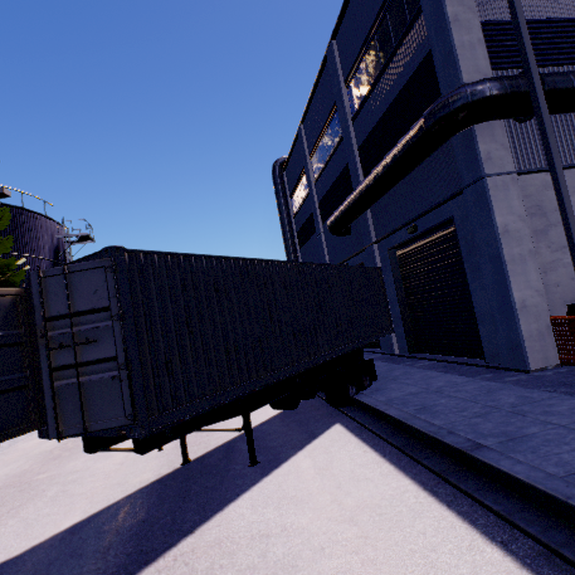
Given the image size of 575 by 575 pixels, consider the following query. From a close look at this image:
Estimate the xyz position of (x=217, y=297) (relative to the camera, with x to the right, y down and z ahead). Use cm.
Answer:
(-117, 16, 676)

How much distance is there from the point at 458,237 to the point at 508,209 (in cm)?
196

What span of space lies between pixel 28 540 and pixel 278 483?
368cm

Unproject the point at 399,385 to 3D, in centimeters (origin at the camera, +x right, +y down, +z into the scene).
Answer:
(295, 257, 1058)

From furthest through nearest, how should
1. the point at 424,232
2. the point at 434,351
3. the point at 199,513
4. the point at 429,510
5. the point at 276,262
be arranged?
the point at 434,351 > the point at 424,232 > the point at 276,262 > the point at 199,513 > the point at 429,510

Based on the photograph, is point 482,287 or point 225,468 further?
point 482,287

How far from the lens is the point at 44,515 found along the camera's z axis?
681 centimetres

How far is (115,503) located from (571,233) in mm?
10140

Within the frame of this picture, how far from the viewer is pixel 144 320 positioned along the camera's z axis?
5.44 metres

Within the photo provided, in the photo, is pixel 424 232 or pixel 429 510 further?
pixel 424 232

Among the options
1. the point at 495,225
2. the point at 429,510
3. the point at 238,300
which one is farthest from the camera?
the point at 495,225

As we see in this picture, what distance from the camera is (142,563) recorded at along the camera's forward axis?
4.73 meters

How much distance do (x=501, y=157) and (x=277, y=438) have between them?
9.01 m

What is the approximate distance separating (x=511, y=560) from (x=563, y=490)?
970 millimetres

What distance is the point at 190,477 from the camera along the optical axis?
732cm

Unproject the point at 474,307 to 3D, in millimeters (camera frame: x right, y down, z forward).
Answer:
(5586, 587, 11914)

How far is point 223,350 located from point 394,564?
3838 mm

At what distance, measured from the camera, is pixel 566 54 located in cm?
1140

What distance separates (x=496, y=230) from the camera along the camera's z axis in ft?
33.5

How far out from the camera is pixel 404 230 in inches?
606

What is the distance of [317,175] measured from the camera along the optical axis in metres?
25.4

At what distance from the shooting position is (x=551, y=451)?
16.4ft
